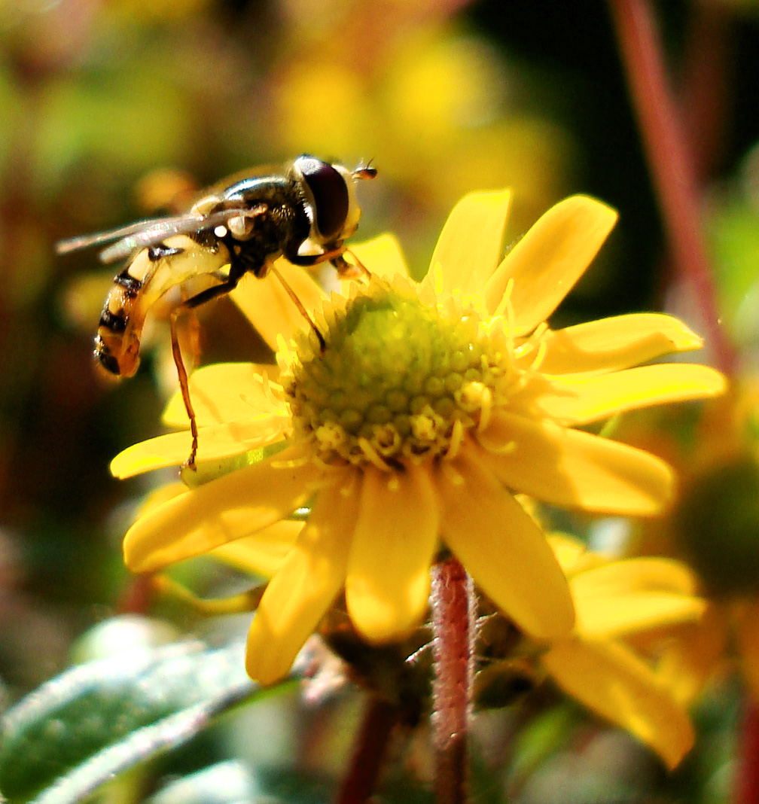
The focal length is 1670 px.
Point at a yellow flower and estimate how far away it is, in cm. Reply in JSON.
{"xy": [420, 428], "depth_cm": 4.7}
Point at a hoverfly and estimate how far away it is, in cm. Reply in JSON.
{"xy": [222, 252], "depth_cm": 5.6}
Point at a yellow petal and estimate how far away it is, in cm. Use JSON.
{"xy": [301, 586], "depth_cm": 4.4}
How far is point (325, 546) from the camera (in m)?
0.045
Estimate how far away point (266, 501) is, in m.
0.047
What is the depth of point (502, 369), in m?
0.049
